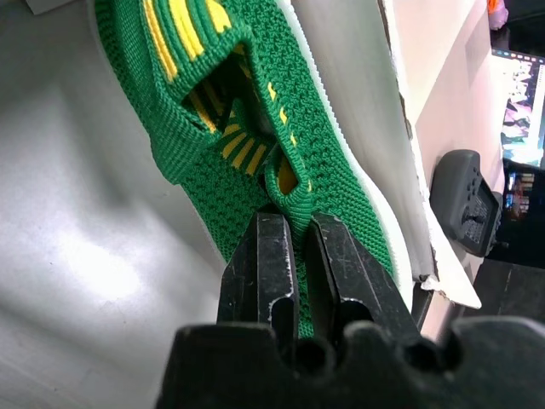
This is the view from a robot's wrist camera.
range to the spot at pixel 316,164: 10.4 cm
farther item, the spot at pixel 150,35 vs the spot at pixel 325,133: the spot at pixel 325,133
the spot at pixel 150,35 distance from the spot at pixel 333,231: 6.7 cm
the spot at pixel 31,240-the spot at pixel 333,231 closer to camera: the spot at pixel 333,231
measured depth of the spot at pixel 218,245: 12.5 cm
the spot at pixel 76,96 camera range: 12.4 cm
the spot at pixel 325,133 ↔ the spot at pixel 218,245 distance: 5.6 cm
